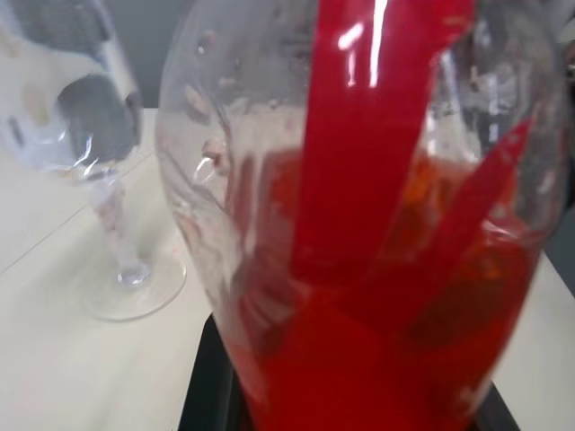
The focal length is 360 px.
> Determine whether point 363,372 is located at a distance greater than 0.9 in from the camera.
Yes
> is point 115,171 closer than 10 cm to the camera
No
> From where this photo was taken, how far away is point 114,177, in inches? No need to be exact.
8 in
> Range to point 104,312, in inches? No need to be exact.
9 in
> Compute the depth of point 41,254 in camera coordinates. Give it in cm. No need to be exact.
29 cm
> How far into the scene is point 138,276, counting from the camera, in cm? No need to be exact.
26 cm
